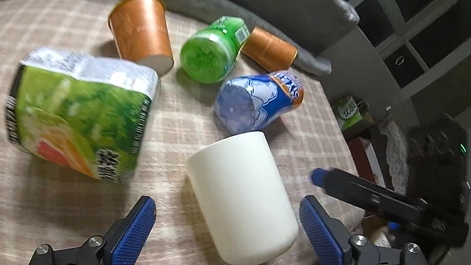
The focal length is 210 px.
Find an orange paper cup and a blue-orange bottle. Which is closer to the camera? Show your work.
Orange paper cup: pixel (141, 31), depth ≈ 17.0 cm
Blue-orange bottle: pixel (258, 106), depth ≈ 20.7 cm
Comparison: 17.0 < 20.7
Answer: orange paper cup
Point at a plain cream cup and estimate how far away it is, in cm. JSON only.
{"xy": [241, 197], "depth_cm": 13.7}
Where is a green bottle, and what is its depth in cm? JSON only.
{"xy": [210, 55], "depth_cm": 22.2}
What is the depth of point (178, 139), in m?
0.205
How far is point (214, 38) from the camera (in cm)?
21.1
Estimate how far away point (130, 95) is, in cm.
10.2
